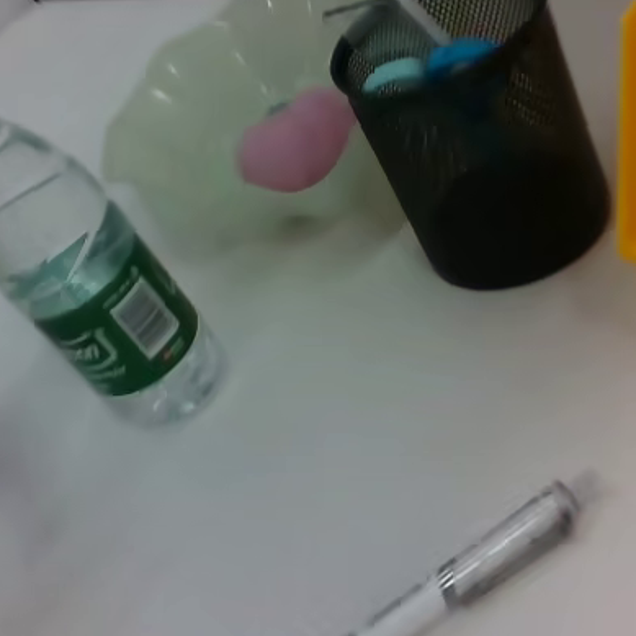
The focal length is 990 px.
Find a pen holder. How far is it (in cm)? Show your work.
Position in the image: (484, 152)
Opposite edges: (377, 155), (575, 98)
Apparent size = √((575 − 377)² + (155 − 98)²) = 206 px
Physical size ≈ 7.4 cm
Depth = focal length × physical size / apparent size = 990 × 7.4 / 206 = 35.6 cm
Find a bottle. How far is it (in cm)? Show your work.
Position in the image: (53, 242)
Opposite edges: (1, 288), (108, 200)
Apparent size = √((108 − 1)² + (288 − 200)²) = 139 px
Physical size ≈ 5.6 cm
Depth = focal length × physical size / apparent size = 990 × 5.6 / 139 = 39.9 cm
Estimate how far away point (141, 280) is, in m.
0.411
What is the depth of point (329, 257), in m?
0.482
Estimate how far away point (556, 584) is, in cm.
31.2
